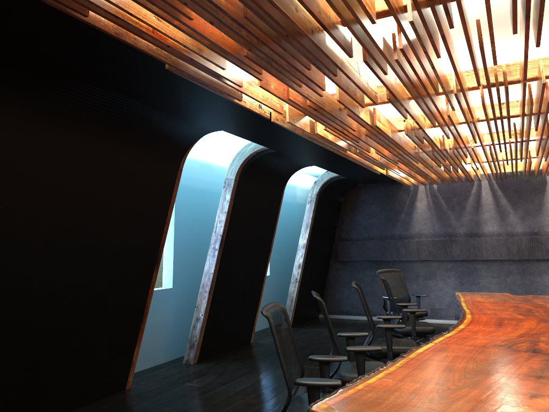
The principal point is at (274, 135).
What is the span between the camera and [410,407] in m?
2.40

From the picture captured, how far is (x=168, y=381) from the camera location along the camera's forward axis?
5.99 metres

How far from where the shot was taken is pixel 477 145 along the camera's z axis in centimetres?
723

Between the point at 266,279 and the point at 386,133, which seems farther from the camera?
the point at 266,279

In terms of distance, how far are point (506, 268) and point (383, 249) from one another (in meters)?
2.52

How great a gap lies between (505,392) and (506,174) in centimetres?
821

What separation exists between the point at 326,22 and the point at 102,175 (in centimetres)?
311

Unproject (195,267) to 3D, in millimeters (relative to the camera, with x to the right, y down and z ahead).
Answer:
(-1327, 2229, 7946)

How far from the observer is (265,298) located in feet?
32.7

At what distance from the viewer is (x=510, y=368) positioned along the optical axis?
3.10 meters

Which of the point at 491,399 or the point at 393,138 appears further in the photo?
the point at 393,138

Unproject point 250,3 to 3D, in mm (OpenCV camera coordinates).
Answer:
(-133, -721, 2570)

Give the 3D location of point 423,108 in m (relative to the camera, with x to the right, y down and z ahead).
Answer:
(1.45, -0.26, 4.58)

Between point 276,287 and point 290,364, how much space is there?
728 centimetres

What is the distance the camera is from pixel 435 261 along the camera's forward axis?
10.2 metres

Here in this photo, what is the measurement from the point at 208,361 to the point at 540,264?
22.1 ft

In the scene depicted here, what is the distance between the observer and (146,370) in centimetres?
653

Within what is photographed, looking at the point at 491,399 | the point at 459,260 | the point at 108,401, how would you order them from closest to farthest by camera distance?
the point at 491,399 < the point at 108,401 < the point at 459,260

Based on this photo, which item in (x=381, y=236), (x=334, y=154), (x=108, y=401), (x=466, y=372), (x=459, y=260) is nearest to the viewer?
(x=466, y=372)

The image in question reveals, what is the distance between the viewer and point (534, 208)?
9590 millimetres

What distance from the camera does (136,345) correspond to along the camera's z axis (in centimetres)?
573

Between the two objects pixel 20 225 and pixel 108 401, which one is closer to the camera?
pixel 20 225

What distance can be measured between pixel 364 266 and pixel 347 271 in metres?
0.45
